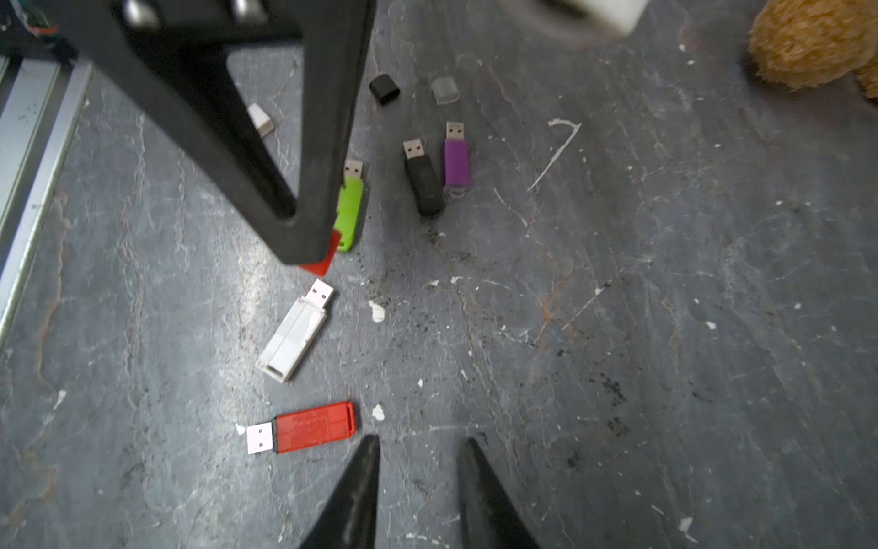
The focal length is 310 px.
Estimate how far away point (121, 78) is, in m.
0.07
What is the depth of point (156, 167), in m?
0.19
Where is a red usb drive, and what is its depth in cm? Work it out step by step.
Position in the image: (312, 427)
Edge pixels: (247, 442), (354, 418)
Apparent span = √((354 - 247)² + (442 - 418)²) = 110 px
True span ≈ 5.6 cm
Distance = focal length · true span / apparent span = 310 · 5.6 / 110 = 15.8 cm
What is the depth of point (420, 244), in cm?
19.8
